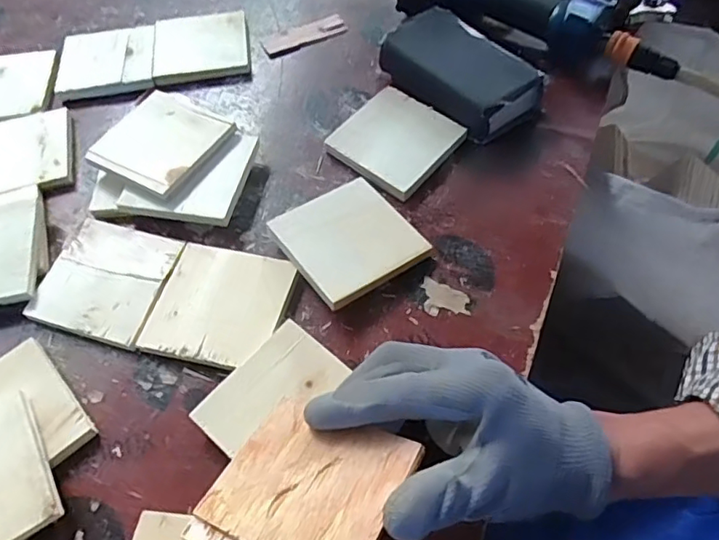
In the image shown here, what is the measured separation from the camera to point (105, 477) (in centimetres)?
35.2

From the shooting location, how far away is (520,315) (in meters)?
0.40

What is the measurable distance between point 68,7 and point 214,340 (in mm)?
443

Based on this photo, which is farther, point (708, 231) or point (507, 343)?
point (708, 231)

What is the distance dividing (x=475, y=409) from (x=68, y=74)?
492 millimetres

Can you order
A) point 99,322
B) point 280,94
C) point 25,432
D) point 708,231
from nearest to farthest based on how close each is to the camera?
point 25,432, point 99,322, point 708,231, point 280,94

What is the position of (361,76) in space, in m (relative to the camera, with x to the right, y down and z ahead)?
(0.002, -0.180, 0.542)

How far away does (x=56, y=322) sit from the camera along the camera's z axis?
0.40 meters

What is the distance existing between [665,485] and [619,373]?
37.7 centimetres

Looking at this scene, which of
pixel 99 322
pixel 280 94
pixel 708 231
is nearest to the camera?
pixel 99 322

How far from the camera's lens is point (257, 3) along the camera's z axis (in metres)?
0.60

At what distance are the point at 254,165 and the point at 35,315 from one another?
0.672 ft

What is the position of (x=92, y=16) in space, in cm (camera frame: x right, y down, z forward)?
(-27.6, -26.1, 60.9)

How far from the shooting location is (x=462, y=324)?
39.6 centimetres

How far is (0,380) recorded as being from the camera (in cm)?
37.5

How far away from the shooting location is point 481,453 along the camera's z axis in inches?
10.82

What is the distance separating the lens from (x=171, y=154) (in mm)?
455

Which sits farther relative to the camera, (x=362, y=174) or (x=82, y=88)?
(x=82, y=88)

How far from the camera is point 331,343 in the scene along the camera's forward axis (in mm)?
394

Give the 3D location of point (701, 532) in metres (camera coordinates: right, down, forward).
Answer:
(0.260, 0.200, 0.420)

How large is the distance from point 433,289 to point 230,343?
0.15 m

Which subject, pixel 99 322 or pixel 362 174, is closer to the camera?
pixel 99 322

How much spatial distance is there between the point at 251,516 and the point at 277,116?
0.36 meters
